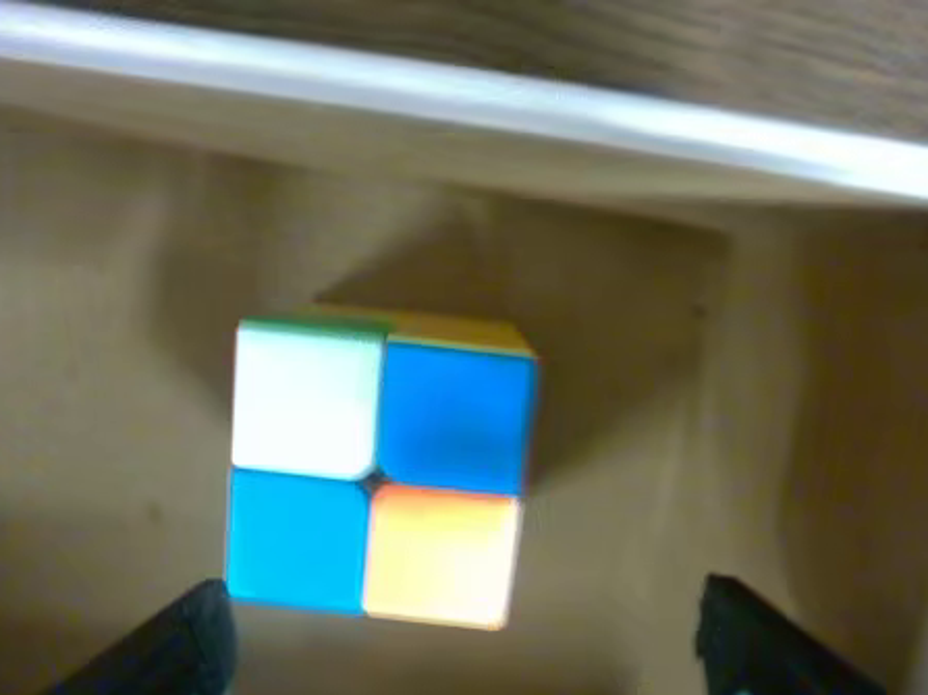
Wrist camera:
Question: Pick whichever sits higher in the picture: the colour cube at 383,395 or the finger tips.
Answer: the colour cube at 383,395

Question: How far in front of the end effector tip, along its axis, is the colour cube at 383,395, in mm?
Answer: 28 mm

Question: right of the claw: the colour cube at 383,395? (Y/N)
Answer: N

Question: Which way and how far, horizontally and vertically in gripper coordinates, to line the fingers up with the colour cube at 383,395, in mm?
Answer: left: 11 mm / up: 21 mm

